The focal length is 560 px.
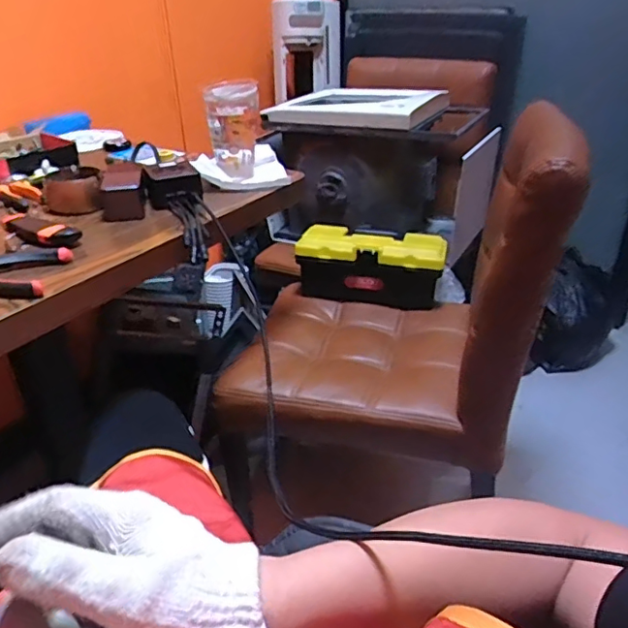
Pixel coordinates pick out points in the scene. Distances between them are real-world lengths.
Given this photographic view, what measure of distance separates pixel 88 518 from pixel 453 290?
985mm

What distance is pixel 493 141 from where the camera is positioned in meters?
1.267

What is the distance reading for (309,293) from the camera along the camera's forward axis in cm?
117.4

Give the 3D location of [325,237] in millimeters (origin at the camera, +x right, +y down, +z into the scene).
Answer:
(22, -154, 1132)

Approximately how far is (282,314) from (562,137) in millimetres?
619

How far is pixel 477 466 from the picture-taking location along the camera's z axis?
85.3 cm

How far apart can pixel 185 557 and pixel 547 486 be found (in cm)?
120.6

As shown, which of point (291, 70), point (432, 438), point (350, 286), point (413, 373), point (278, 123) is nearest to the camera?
point (432, 438)

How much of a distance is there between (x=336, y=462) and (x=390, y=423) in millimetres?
115

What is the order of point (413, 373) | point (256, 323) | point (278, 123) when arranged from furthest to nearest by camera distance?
1. point (256, 323)
2. point (278, 123)
3. point (413, 373)

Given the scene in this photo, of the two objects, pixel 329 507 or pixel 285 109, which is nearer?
pixel 329 507

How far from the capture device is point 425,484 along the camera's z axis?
0.888 m

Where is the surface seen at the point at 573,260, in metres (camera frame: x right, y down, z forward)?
(0.692, -0.143, 1.496)

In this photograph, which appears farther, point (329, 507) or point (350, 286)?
point (350, 286)

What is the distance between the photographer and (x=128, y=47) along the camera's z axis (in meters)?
1.474

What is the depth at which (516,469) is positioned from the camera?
1.259 m

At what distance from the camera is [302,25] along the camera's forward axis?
1.586m

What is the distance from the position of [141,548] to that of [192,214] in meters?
0.570

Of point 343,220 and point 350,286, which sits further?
point 343,220

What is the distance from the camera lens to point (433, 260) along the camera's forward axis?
1.034m

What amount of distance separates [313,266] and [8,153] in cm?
57.7

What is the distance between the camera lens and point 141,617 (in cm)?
26.4

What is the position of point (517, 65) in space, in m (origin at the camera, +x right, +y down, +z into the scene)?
(0.591, -0.724, 1.632)
